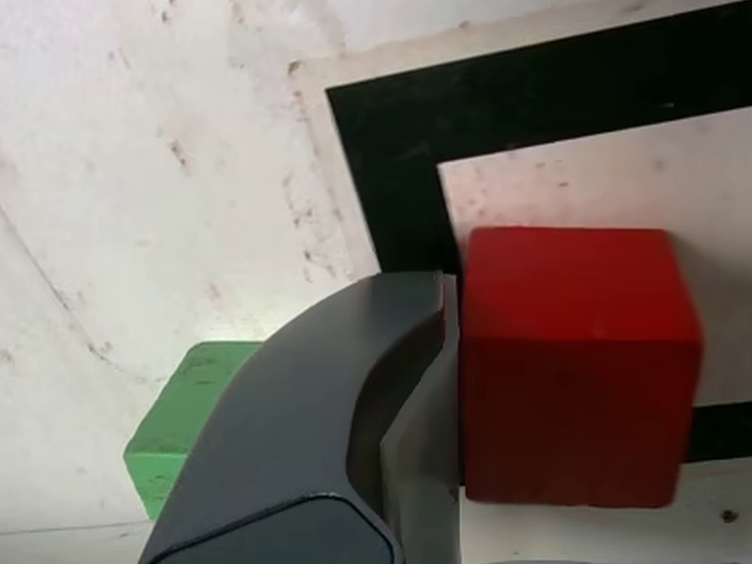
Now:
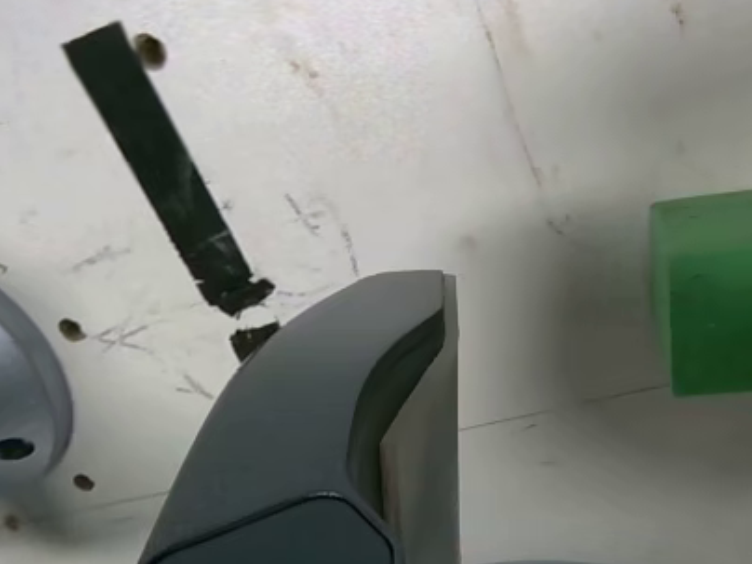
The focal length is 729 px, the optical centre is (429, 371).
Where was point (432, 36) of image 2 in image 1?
out of view
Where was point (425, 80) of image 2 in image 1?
out of view
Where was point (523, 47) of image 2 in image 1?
[6, 162]
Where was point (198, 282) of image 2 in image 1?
out of view
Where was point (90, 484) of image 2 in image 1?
out of view
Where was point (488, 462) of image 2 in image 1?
[92, 559]
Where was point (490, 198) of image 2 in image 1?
[16, 315]
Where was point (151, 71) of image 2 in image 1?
out of view
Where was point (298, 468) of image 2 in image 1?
on the gripper
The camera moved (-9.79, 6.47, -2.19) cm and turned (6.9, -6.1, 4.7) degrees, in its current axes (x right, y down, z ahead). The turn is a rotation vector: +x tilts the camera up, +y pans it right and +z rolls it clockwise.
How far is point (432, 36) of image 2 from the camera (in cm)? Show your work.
Match in image 1: out of view, so can't triangulate
Estimated depth ≈ 18.6 cm
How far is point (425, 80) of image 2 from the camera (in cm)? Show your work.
Match in image 1: out of view, so can't triangulate
Estimated depth ≈ 19.2 cm
